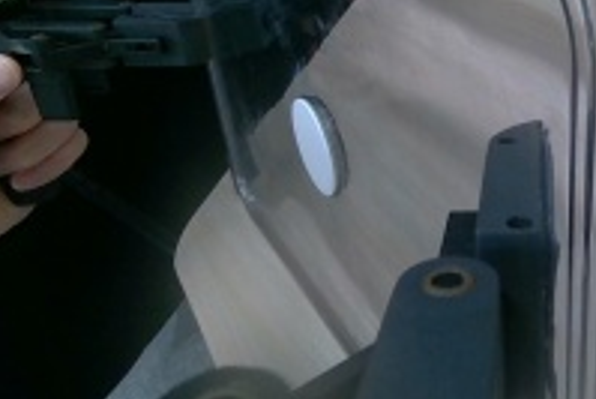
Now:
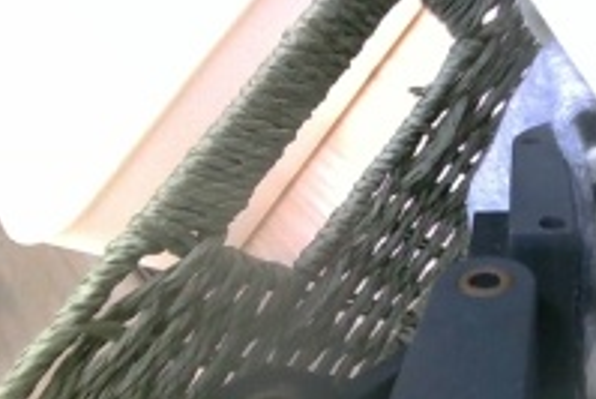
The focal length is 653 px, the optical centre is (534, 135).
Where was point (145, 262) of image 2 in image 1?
out of view
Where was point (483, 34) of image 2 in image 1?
out of view
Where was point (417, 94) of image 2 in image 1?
out of view
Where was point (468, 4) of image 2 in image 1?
out of view
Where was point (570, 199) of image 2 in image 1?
on the gripper
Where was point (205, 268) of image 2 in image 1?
out of view
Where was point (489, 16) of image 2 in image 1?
out of view
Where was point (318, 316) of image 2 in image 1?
out of view
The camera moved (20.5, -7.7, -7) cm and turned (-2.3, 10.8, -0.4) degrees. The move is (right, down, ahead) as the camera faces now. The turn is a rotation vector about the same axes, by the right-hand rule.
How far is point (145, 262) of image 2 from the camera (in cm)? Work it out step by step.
In image 1: out of view, so can't triangulate
Estimated depth ≈ 14.6 cm
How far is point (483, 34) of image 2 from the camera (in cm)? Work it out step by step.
In image 1: out of view, so can't triangulate
Estimated depth ≈ 19.2 cm
